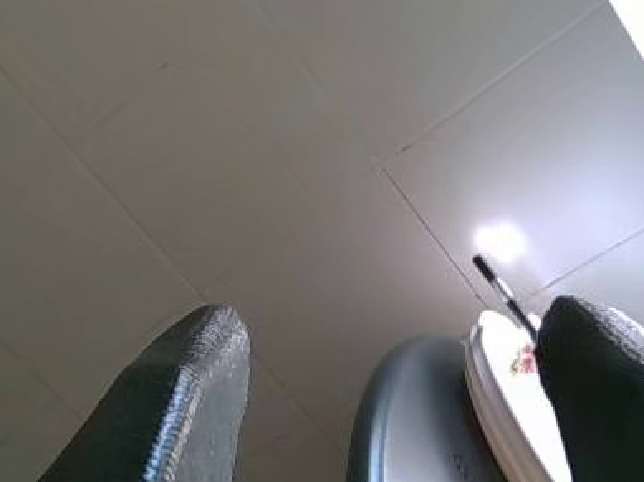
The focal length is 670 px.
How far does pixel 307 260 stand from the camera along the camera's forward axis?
71.1 cm

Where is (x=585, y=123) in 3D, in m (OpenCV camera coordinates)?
(0.239, -0.106, 0.610)

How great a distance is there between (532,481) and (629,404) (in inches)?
14.87

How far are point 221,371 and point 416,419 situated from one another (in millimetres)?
316

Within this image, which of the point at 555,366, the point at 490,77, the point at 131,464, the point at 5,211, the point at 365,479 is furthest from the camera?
the point at 5,211

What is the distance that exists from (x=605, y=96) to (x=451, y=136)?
0.456 feet

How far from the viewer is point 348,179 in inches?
26.52

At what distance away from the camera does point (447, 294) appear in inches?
27.48

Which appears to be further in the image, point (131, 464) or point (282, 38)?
point (282, 38)

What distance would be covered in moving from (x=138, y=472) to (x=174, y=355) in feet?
0.063

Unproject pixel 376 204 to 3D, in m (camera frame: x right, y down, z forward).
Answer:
(0.055, -0.036, 0.678)

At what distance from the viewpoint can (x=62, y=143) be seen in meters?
0.730

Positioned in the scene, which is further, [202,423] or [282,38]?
[282,38]

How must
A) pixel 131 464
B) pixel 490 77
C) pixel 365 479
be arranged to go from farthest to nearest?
pixel 490 77 > pixel 365 479 > pixel 131 464

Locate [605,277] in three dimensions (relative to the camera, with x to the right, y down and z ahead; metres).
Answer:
(0.283, 0.036, 0.662)

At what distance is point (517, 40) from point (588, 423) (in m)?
0.565

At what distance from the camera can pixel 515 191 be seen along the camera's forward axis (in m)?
0.644

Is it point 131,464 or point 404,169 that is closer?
point 131,464

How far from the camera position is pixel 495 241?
667mm

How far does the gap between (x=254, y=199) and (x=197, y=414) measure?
634 mm

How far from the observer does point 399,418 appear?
36.3cm

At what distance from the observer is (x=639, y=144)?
0.610m

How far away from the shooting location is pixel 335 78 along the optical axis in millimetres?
635
